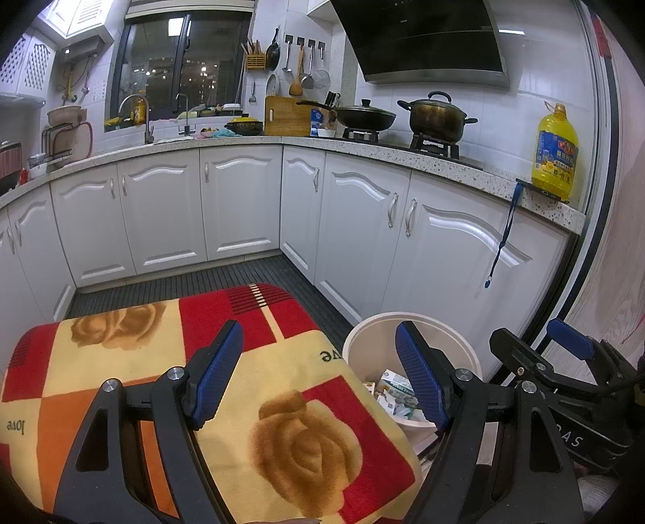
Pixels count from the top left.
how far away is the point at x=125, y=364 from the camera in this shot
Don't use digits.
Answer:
Twenty-three centimetres.
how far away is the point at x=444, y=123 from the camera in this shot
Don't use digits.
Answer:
Sixty-nine centimetres.
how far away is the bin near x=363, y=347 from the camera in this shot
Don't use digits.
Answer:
Forty-eight centimetres.
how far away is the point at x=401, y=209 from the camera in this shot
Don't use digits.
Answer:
Sixty-seven centimetres.
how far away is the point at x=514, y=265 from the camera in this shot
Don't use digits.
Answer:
Forty-one centimetres.
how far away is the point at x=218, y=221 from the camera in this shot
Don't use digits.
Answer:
One hundred thirty centimetres.
